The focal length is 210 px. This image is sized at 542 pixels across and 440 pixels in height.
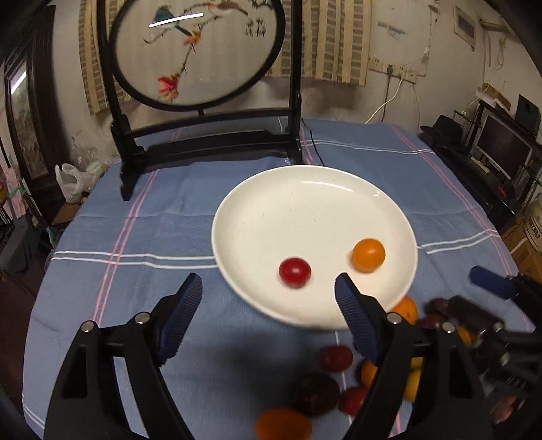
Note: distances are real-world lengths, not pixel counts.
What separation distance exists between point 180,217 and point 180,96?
0.212 m

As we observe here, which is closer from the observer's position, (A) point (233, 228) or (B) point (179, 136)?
(A) point (233, 228)

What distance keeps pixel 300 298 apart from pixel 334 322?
0.163 feet

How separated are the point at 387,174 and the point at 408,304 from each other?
0.306 m

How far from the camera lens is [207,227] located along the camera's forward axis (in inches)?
11.18

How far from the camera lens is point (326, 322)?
0.161m

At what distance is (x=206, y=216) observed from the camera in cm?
30.0

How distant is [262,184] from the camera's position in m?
0.310

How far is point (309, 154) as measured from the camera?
430 mm

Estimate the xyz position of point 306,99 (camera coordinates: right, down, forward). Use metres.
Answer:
(0.200, -0.636, 0.927)

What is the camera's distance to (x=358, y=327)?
0.079 m

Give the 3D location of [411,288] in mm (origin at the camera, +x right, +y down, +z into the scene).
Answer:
(180, 82, 207)

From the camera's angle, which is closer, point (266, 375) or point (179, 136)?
point (266, 375)

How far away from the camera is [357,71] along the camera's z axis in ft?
2.274

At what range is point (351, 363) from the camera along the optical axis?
5.81 inches

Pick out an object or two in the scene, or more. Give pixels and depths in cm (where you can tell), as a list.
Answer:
- blue cloth (135, 237): 26.7 cm
- white plate (305, 200): 31.0 cm
- orange tomato (369, 255): 20.2 cm
- black cable (313, 142)
- black-framed embroidered screen (200, 50): 23.8 cm
- red cherry tomato (294, 271): 19.9 cm

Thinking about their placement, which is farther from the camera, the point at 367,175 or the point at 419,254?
the point at 367,175

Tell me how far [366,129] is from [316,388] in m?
0.648
